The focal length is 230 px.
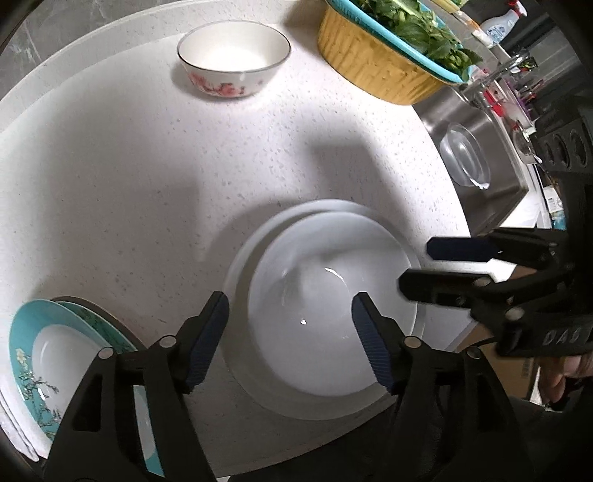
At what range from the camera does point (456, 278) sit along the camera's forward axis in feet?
0.273

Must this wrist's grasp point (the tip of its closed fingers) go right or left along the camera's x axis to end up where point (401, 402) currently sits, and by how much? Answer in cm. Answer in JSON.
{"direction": "right", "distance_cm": 3.2}

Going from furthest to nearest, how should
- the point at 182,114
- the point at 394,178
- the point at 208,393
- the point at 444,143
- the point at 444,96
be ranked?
the point at 444,143, the point at 444,96, the point at 394,178, the point at 182,114, the point at 208,393

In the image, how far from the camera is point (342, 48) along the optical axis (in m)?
0.215

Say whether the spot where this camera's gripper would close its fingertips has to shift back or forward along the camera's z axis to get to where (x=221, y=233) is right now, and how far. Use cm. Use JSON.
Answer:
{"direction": "forward", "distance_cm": 5.6}

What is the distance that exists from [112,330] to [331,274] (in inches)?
7.24

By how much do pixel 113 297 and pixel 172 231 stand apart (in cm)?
8.2

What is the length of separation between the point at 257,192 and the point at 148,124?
14.2cm

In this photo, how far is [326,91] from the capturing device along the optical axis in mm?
244

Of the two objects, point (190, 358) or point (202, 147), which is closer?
point (190, 358)

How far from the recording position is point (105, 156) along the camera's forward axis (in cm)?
16.6

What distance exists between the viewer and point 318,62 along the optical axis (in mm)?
252

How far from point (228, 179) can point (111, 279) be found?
139 millimetres

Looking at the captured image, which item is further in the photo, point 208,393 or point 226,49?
point 226,49

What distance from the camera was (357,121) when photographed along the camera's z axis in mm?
247

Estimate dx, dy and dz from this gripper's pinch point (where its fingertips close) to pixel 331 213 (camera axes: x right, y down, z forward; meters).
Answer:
(0.027, -0.055, 0.020)

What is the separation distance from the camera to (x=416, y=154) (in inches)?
10.47

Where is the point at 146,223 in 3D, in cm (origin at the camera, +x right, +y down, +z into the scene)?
(-12.3, -1.8, 17.1)

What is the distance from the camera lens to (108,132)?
16.9 cm

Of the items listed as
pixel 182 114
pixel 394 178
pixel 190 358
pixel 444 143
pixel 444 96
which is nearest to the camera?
pixel 190 358

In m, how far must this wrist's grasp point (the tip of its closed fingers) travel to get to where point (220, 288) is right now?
0.074

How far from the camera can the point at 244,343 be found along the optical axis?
0.127m

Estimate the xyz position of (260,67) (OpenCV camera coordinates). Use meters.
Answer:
(-0.037, -0.221, 0.226)

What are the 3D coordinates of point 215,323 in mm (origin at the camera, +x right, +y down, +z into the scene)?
(-33, 34, 92)

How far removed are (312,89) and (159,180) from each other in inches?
8.08

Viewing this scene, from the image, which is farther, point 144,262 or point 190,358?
point 144,262

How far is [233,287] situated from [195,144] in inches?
5.76
